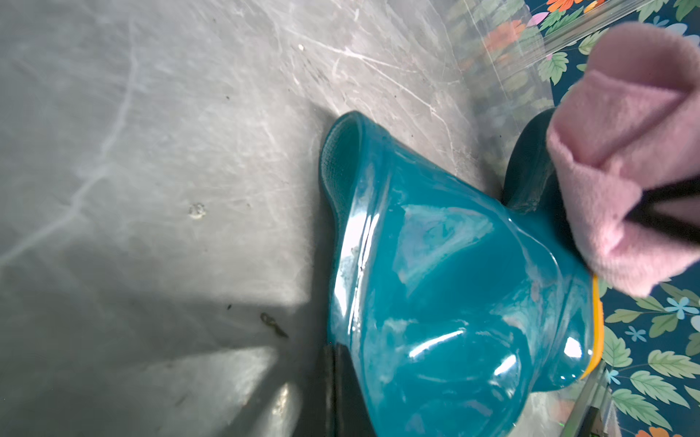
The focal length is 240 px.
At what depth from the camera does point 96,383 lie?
2.56 inches

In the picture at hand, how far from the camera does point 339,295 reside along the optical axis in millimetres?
96

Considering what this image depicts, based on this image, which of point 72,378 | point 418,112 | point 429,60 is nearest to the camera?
point 72,378

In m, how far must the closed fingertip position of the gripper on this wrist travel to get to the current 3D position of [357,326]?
0.013

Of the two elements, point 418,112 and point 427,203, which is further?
point 418,112

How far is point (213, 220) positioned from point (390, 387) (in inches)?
4.03

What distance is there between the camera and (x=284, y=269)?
10.1 cm

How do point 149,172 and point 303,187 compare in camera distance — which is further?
point 303,187

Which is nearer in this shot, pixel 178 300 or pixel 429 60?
pixel 178 300

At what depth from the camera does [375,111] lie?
0.495 feet

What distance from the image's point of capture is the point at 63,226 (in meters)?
0.065

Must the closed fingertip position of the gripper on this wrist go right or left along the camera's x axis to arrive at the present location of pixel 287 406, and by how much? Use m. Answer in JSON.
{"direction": "left", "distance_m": 0.020}

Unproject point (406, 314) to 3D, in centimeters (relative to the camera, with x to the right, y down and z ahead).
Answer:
(3.2, 4.2, 11.7)

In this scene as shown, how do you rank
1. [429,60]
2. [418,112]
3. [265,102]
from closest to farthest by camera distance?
[265,102] < [418,112] < [429,60]

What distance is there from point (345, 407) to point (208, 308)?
5.3 centimetres

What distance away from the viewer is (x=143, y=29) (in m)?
0.083

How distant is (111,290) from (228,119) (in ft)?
0.213

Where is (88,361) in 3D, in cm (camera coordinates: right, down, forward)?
(-6.7, 3.5, 6.5)

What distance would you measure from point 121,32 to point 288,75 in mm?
59

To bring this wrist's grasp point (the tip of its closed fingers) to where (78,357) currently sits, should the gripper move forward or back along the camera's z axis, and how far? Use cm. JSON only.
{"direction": "back", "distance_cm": 3.2}

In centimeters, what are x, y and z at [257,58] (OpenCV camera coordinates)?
(-3.6, -6.6, 10.7)

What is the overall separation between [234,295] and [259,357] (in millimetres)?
24

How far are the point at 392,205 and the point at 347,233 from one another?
27mm

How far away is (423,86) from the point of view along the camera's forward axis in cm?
19.2

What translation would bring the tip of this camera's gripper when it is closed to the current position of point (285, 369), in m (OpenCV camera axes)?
(-0.021, 0.005, 0.001)

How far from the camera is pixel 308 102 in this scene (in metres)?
0.120

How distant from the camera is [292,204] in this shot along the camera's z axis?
10.6cm
